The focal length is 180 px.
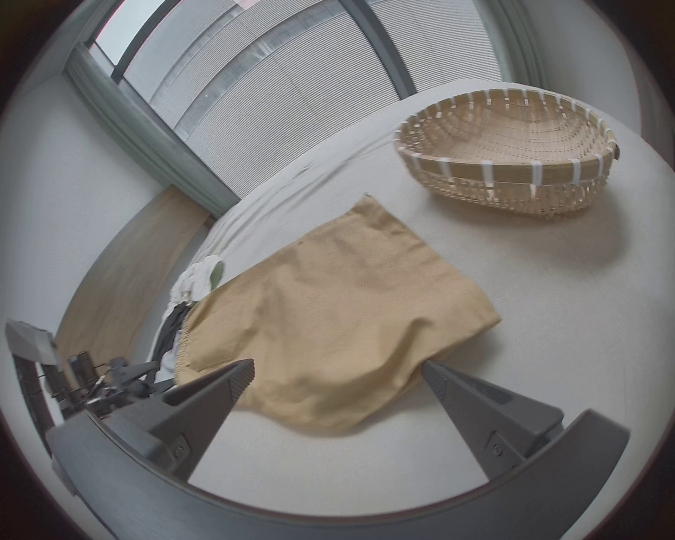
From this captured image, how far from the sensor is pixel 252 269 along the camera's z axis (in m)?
0.296

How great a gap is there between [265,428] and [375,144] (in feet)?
1.959

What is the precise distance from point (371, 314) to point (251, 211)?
0.739 meters

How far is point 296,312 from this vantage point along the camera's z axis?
18.6 cm

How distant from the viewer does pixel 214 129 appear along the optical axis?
2.884ft

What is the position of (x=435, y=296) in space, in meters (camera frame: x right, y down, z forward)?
(0.069, 0.018, 0.116)

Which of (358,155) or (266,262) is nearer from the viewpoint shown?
(266,262)

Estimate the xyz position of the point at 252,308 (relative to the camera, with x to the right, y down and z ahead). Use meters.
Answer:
(-0.113, 0.050, 0.228)

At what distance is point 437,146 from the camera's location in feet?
0.735

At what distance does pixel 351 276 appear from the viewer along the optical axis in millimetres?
185

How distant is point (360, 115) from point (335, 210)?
40.92 inches

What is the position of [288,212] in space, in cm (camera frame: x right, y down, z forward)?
(-12.2, -14.4, 43.5)

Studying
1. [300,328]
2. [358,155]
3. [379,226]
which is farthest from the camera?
[358,155]

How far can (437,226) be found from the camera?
0.176 meters

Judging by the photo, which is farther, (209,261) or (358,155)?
(209,261)

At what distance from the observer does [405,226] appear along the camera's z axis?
0.638 feet

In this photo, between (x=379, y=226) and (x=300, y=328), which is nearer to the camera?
(x=300, y=328)

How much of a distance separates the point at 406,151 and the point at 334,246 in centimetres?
13.7

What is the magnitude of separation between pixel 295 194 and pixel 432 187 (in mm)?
402

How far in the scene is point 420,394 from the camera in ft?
0.353

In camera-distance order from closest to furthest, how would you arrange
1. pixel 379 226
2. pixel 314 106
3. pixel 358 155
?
pixel 379 226 < pixel 358 155 < pixel 314 106

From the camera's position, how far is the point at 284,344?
16.8 cm

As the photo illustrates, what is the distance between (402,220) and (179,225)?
4.531 ft
